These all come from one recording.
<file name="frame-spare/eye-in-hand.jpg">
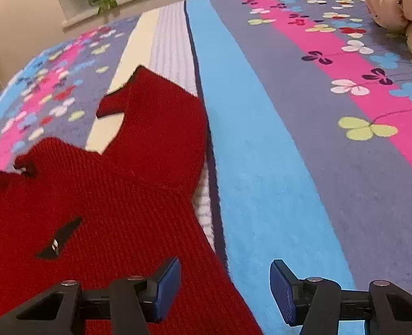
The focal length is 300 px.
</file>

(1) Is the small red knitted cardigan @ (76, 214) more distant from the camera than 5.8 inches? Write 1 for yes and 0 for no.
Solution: 1
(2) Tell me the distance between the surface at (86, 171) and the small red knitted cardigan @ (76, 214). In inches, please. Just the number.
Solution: 2.0
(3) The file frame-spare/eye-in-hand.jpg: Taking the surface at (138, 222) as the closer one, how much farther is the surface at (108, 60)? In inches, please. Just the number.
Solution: 20.5
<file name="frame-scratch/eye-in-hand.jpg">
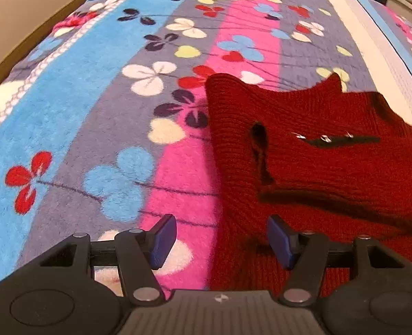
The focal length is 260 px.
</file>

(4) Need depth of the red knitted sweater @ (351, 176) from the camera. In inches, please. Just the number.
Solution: 8.7
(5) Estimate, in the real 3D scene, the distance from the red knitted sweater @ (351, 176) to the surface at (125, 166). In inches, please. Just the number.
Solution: 8.6
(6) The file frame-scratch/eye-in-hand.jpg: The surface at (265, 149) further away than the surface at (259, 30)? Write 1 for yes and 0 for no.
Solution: 0
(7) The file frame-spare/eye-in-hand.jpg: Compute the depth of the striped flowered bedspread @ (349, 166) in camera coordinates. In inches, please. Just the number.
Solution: 12.2
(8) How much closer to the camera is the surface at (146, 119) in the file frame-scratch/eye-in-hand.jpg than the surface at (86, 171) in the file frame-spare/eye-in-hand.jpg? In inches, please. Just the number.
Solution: 2.4
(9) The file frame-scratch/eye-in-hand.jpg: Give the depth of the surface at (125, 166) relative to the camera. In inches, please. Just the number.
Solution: 9.3
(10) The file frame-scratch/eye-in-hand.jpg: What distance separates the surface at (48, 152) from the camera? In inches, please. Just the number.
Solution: 8.9
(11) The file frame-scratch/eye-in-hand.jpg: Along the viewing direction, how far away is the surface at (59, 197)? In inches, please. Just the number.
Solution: 8.1
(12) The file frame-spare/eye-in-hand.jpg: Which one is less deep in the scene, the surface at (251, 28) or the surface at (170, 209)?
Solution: surface at (170, 209)
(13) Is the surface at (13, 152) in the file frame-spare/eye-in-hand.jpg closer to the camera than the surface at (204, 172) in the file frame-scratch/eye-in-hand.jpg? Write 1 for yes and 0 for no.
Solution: 0
